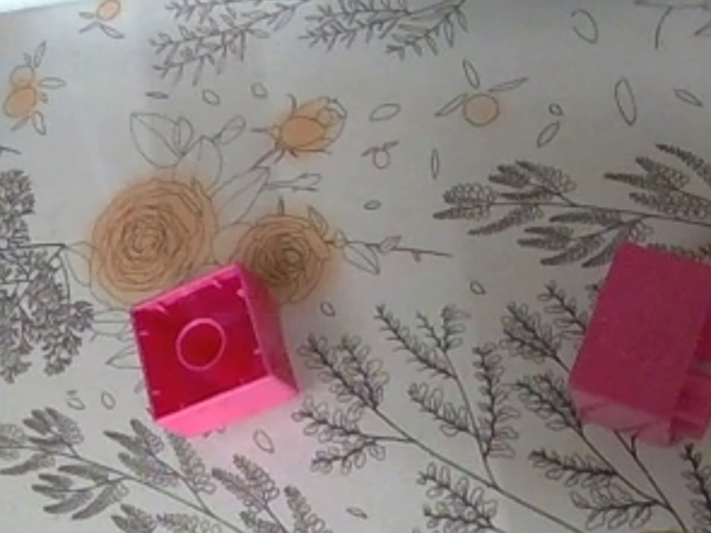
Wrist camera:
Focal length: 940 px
> What's the camera's distance to the loose magenta brick at pixel (213, 346)? Tell me briefly.
The loose magenta brick at pixel (213, 346) sits about 226 millimetres away.
> How far back from the lens is the spot at (179, 47)? Tell me briefly.
I'd say 288 millimetres.
> From this vantage point, how far off is the spot at (165, 42)? Tell me briefly.
Roughly 291 millimetres from the viewpoint.
> what's the real distance the spot at (278, 444) to the loose magenta brick at pixel (213, 346)
Tell me briefly.
Roughly 30 millimetres in a straight line.
